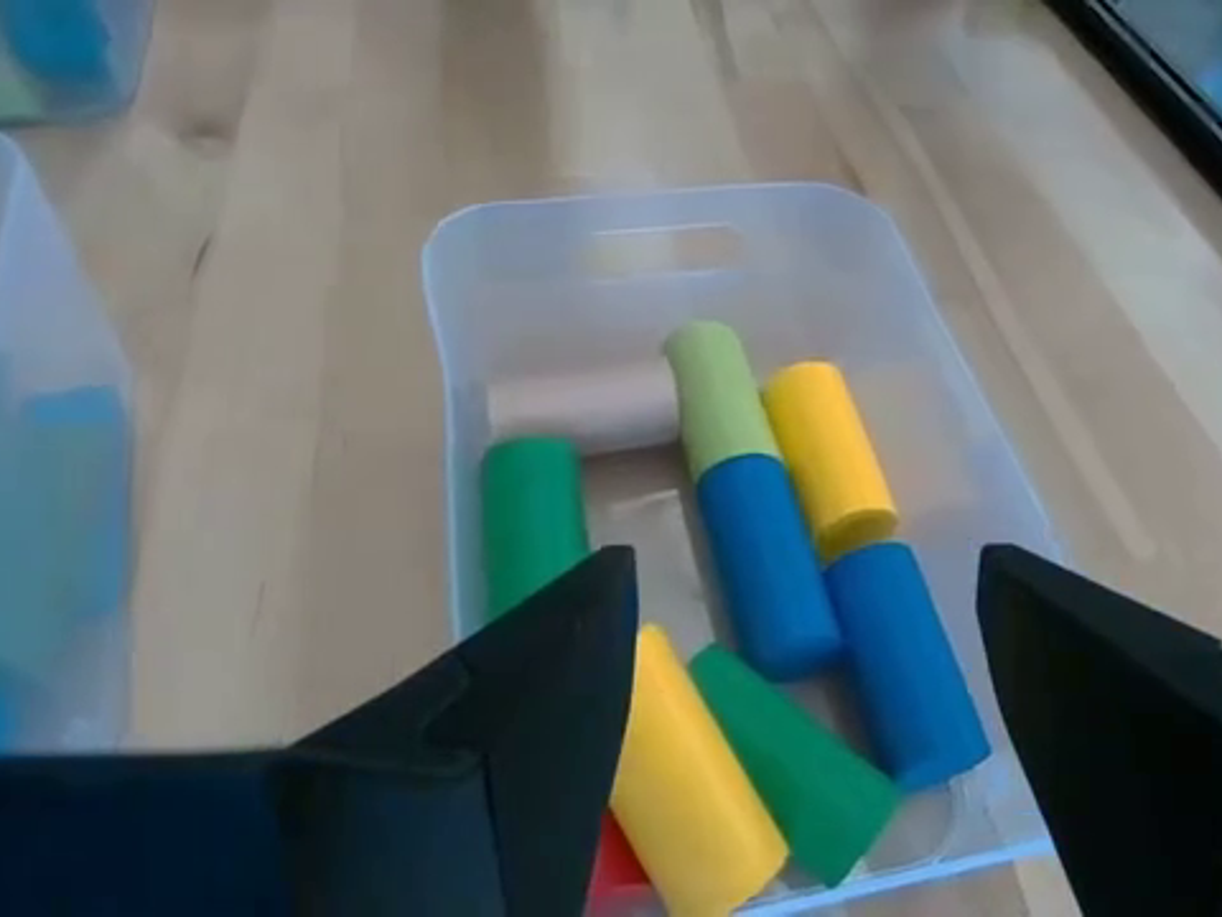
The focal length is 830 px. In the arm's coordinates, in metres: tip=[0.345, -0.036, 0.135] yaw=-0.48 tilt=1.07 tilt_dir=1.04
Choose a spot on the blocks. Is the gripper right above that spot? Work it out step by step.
Blocks: pixel (762, 574)
Going straight down, the gripper lands at: (741, 828)
Gap right in the image ≈ 0.007 m
Gap up in the image ≈ 0.073 m
Image right, in the arm's axes = (cos(yaw), sin(yaw)) = (cos(-0.48), sin(-0.48)) = (0.887, -0.462)
Image up, in the arm's axes = (-sin(yaw), cos(yaw)) = (0.462, 0.887)
Move = gap right × image right + gap up × image up = 0.007 × (0.887, -0.462) + 0.073 × (0.462, 0.887) = (0.040, 0.062) m
Goal = tip + move = (0.345, -0.036) + (0.040, 0.062) = (0.385, 0.026) m
Distance to move = √(0.040² + 0.062²) = 0.074 m
Lined up (within 0.02 m)? 0.074 ≥ 0.02, so no
